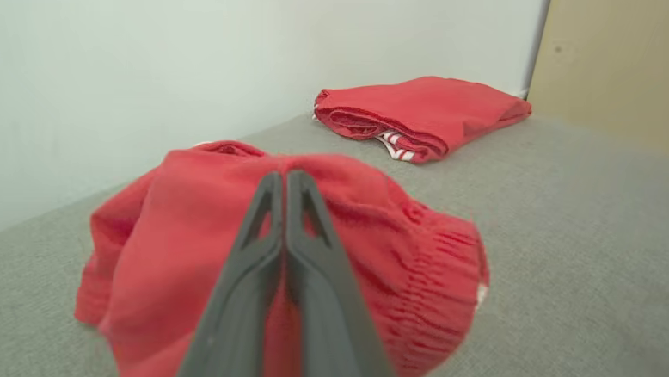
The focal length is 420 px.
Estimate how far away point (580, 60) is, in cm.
109.1
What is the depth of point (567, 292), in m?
0.265
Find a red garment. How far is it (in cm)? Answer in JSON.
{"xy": [428, 114], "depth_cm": 43.4}
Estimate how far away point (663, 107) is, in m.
0.988
